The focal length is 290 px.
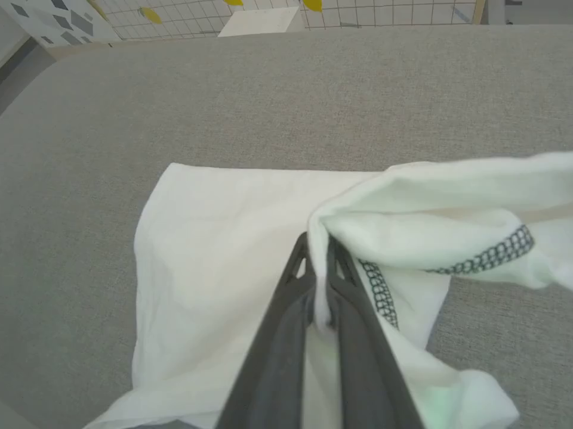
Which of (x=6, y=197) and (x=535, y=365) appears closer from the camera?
(x=535, y=365)

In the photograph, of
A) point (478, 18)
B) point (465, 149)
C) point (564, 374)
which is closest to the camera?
point (564, 374)

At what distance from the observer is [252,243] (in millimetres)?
213

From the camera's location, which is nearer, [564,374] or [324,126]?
[564,374]

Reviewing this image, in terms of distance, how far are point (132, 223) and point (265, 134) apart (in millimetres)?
152

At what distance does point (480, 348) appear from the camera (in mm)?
161

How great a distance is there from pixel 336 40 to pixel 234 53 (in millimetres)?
134

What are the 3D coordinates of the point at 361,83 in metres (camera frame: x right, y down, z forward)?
(0.074, -0.130, 0.285)

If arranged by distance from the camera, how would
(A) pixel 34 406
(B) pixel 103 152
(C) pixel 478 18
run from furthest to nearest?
(C) pixel 478 18
(B) pixel 103 152
(A) pixel 34 406

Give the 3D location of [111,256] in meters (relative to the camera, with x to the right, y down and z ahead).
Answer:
(-0.159, 0.039, 0.280)

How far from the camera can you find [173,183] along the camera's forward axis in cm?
28.6

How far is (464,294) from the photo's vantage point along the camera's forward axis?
17.4 cm

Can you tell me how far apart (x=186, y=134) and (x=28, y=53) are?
209.4 centimetres

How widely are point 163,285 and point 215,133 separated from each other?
0.158 meters

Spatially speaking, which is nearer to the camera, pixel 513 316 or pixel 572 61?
pixel 513 316

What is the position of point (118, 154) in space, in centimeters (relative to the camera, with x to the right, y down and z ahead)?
(-18.9, -6.8, 34.4)

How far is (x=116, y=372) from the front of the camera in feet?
0.764

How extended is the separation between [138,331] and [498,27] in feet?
1.476

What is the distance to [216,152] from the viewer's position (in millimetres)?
294

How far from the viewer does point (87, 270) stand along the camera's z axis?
0.285m

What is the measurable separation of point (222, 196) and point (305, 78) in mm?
159

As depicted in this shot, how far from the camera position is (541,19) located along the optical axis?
0.739m

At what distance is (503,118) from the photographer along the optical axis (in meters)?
0.223
